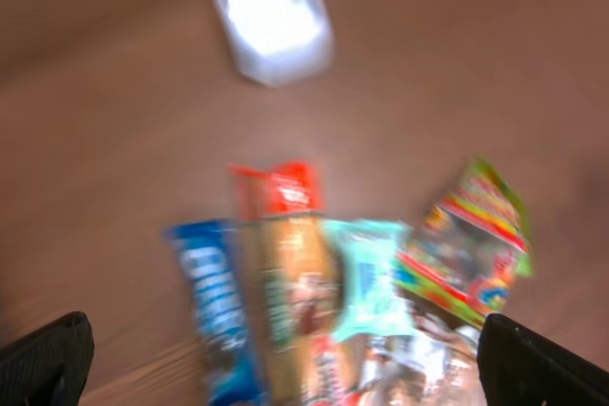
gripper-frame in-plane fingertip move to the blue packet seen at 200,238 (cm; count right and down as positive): [-8.2, 12.7]
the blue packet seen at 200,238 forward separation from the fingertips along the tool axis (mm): 254
